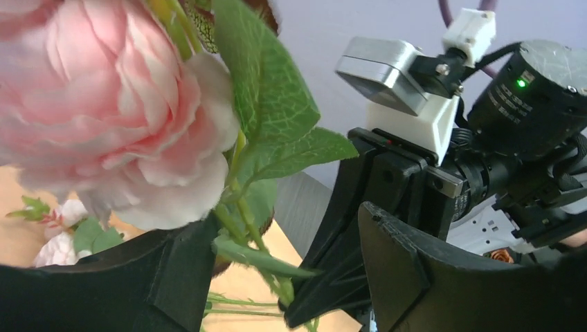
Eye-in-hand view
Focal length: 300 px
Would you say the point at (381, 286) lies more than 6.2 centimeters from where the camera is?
yes

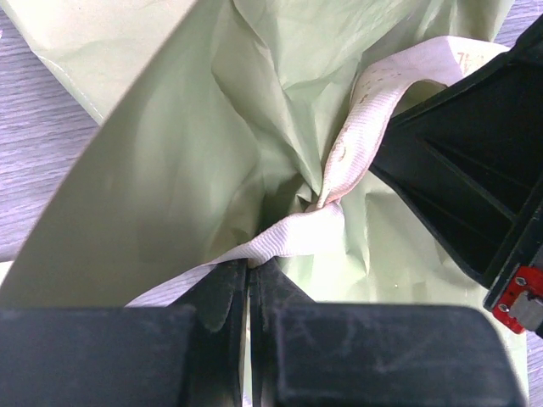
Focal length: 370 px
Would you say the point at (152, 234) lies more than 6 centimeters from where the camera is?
yes

